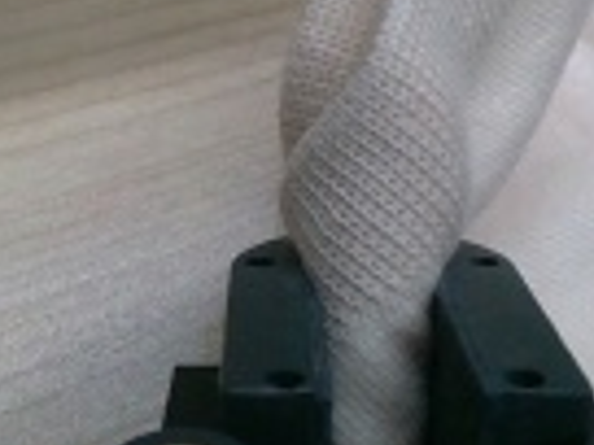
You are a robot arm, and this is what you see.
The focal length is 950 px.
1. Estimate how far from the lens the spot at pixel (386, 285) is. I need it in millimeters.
90 millimeters.
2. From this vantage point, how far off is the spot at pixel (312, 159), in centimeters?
9.0 centimeters.
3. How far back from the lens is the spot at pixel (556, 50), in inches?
3.9 inches.
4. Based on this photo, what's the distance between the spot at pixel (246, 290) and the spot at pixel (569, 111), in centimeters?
6.1 centimeters.
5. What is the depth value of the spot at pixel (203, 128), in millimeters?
133 millimeters.
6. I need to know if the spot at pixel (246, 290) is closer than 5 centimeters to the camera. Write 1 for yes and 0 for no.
0
